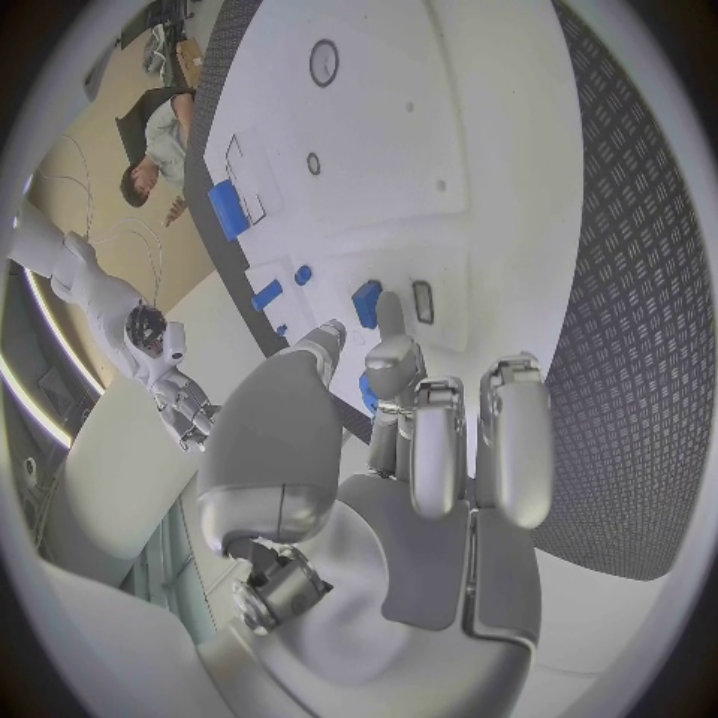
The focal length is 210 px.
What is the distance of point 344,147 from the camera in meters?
0.084

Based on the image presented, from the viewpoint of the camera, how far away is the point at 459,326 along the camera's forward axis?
10.6 centimetres

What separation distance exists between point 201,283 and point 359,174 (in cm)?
161.1

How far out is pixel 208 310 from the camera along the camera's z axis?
1.229 meters

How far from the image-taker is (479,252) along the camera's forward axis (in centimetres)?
7.9

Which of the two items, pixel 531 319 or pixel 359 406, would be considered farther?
pixel 359 406

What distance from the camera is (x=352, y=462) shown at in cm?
98.3

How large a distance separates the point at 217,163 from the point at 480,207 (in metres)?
0.310

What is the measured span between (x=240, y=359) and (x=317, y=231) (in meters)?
1.652

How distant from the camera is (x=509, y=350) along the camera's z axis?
95mm

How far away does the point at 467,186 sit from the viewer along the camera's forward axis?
0.065 meters

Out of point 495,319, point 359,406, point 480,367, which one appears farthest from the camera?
point 359,406

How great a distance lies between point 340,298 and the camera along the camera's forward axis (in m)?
0.177

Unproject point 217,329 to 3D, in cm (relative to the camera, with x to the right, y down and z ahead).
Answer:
(-109.1, -20.3, 130.8)

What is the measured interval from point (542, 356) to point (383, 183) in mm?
109

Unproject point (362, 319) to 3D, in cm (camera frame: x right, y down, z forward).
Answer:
(0.1, -2.3, 13.3)

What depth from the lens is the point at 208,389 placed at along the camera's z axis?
1.310 metres

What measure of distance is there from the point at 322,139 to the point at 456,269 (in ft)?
0.314

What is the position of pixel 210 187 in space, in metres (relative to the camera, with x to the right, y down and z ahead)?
(-0.261, -0.243, 0.242)

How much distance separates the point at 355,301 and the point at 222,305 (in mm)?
1605

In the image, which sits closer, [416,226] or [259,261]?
[416,226]

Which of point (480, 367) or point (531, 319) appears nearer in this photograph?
point (531, 319)

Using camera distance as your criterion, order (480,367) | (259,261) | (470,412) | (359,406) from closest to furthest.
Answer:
(480,367), (470,412), (259,261), (359,406)
